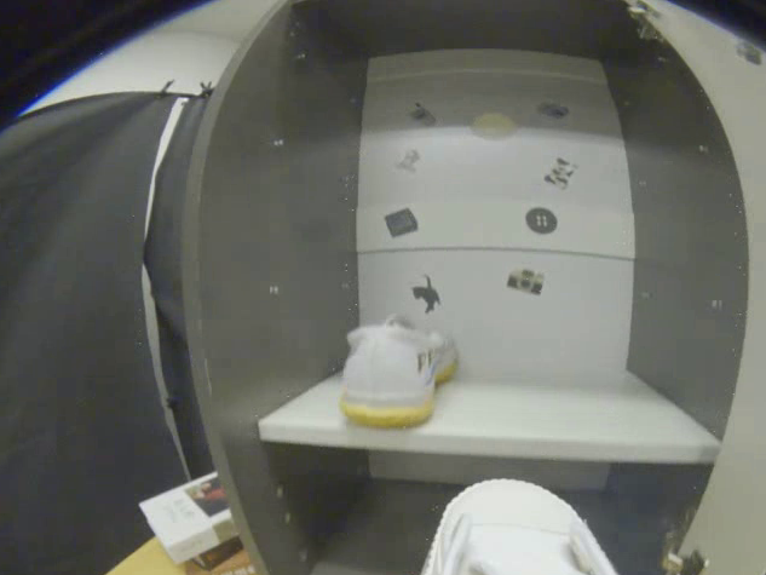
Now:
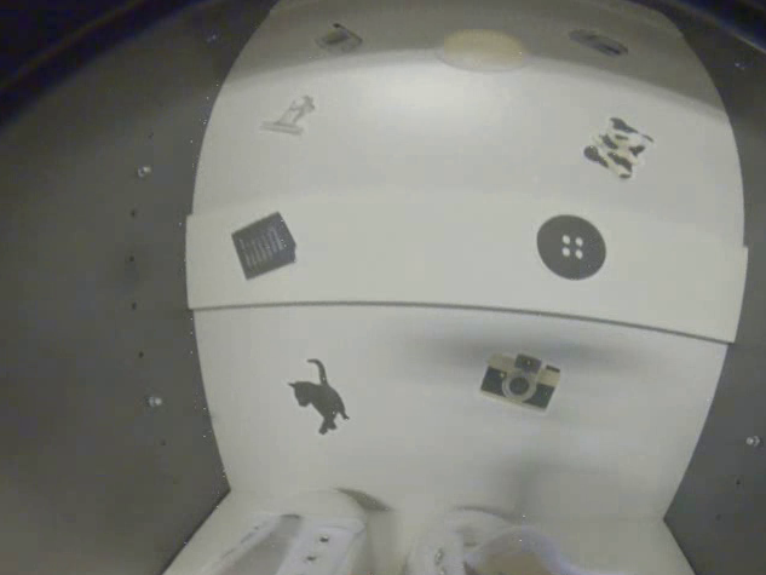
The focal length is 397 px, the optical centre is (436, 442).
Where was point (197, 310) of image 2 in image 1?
[361, 252]
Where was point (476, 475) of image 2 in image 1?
[508, 333]
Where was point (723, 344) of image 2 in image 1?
[629, 259]
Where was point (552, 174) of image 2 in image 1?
[530, 189]
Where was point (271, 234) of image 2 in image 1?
[404, 217]
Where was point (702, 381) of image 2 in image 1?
[622, 280]
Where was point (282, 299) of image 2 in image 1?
[409, 247]
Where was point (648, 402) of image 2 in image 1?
[593, 291]
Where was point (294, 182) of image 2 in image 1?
[415, 194]
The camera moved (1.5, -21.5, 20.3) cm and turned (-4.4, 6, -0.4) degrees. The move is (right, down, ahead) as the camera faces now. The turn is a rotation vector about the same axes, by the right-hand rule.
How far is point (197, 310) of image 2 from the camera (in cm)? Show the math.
Match in image 1: (361, 252)
Lens distortion: too large to triangulate
Estimated depth ≈ 20.8 cm
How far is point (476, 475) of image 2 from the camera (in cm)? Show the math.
Match in image 1: (508, 333)
Lens distortion: too large to triangulate
Estimated depth ≈ 25.9 cm
